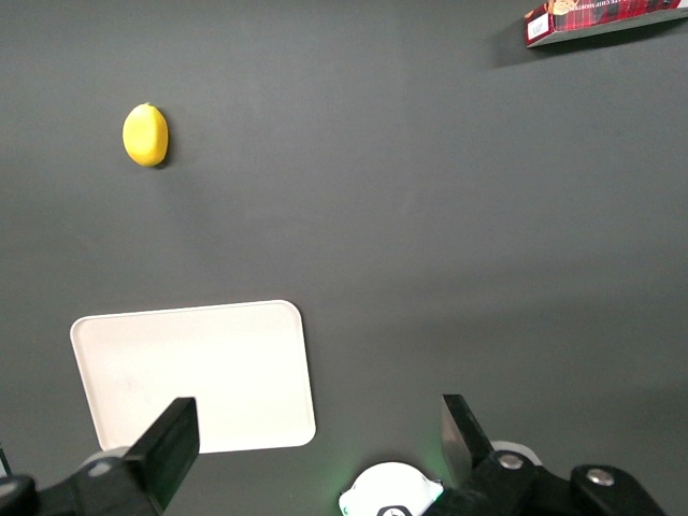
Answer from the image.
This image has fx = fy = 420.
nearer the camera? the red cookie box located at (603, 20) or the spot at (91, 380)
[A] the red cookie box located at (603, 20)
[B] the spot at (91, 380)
A

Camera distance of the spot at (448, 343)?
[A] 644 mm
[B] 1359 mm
A

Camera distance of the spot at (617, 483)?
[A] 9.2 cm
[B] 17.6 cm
A

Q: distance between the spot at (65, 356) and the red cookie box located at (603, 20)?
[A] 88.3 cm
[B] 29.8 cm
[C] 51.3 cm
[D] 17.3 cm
A

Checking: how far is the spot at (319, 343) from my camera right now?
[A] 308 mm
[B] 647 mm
B

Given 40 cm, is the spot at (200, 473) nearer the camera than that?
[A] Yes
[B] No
B

